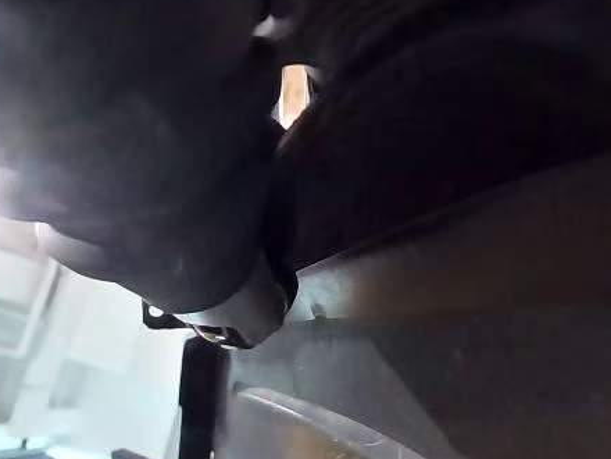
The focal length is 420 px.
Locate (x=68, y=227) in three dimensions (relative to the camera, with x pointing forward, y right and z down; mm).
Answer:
(72, -42, -1)

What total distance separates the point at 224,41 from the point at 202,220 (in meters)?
0.031

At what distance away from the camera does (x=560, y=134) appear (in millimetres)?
100

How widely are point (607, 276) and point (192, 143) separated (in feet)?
0.260

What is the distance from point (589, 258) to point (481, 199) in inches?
1.20

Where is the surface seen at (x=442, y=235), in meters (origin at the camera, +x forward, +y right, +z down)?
(0.119, 0.036, 0.002)

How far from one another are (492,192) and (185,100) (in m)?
0.078

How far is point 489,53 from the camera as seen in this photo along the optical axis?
0.088 meters

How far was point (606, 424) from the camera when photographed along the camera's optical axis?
81mm

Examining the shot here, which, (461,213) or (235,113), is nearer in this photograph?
(235,113)

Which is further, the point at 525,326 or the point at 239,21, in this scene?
the point at 525,326

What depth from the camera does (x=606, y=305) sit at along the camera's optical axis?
88 mm

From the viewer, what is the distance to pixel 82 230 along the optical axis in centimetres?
7.2

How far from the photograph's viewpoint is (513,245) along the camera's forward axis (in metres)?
0.104

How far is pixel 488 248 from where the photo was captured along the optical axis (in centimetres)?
11.2

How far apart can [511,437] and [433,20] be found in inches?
3.53

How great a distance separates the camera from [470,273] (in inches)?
4.75

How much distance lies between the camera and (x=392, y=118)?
0.358 ft

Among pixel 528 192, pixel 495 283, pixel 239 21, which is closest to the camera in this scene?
pixel 239 21

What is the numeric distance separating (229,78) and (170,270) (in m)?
0.038

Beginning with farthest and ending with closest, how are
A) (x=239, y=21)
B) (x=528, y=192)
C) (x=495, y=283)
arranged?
1. (x=495, y=283)
2. (x=528, y=192)
3. (x=239, y=21)

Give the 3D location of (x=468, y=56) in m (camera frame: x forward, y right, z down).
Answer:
(0.085, 0.029, -0.031)

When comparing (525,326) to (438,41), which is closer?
(438,41)
